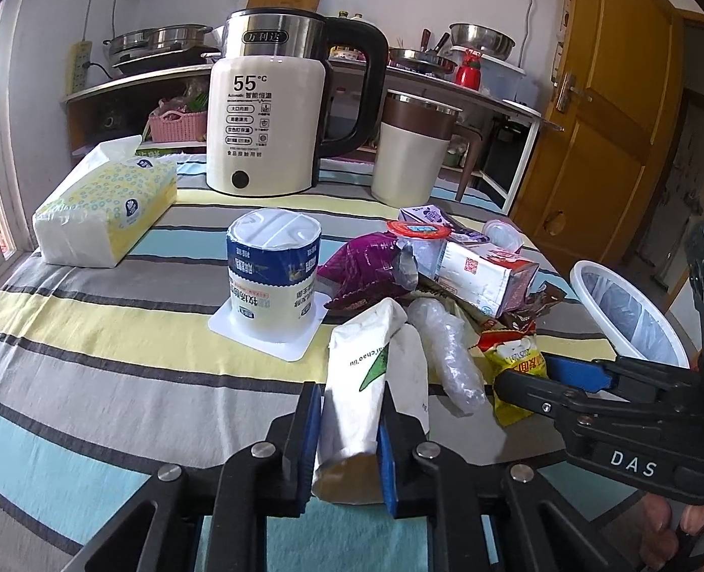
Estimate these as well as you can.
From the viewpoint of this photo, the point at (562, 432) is 9.8 cm away.
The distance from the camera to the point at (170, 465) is 6.3 cm.
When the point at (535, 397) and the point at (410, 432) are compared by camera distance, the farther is the point at (535, 397).
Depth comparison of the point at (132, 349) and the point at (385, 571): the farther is the point at (132, 349).
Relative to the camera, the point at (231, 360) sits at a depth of 15.3 cm.
